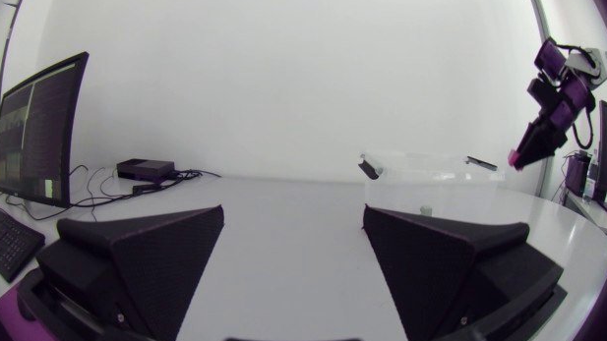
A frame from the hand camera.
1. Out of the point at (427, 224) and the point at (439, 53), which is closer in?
the point at (427, 224)
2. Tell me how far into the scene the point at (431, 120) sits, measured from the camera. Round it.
approx. 75 cm
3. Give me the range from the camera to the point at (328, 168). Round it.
approx. 81 cm
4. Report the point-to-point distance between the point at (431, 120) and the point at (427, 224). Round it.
approx. 85 cm
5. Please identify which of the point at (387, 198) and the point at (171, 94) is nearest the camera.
the point at (387, 198)
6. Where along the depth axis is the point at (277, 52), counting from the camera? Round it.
approx. 70 cm
